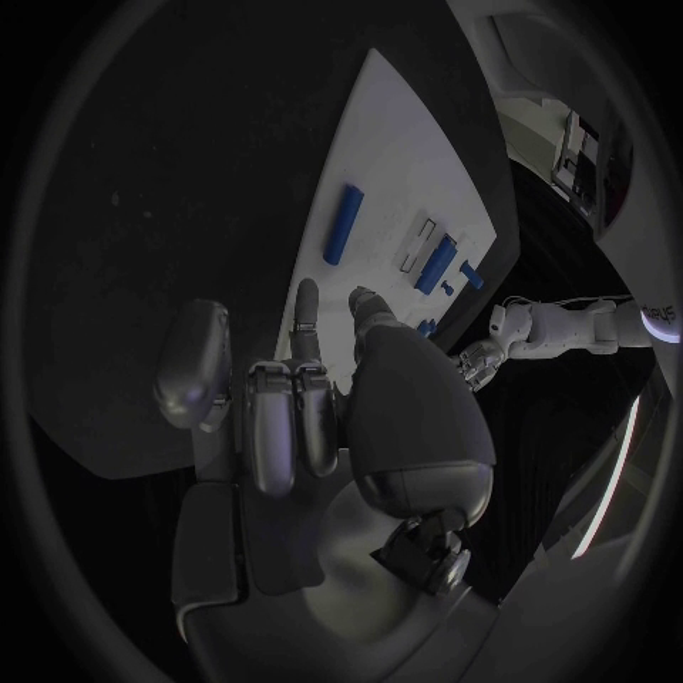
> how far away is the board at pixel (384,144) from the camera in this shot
11.0 cm
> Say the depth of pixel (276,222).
12.1 cm
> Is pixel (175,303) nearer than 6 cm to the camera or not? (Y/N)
N
